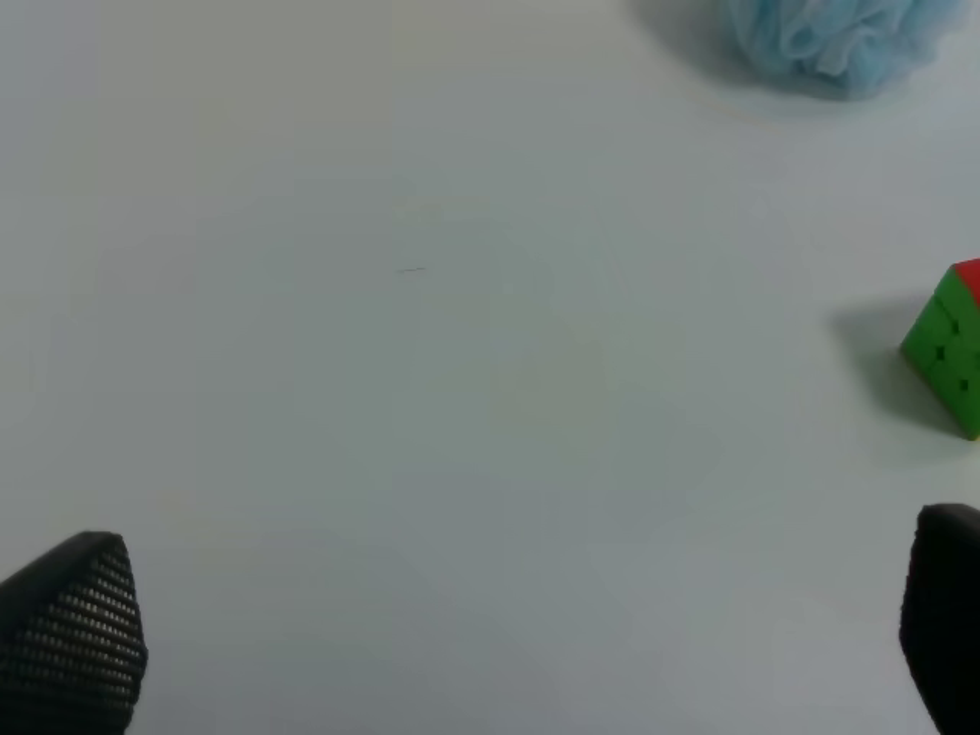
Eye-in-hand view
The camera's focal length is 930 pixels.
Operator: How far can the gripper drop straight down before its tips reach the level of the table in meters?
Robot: Around 0.246 meters.
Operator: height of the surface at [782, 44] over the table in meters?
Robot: Around 0.037 meters.
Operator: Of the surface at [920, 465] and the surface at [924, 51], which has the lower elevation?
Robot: The surface at [920, 465].
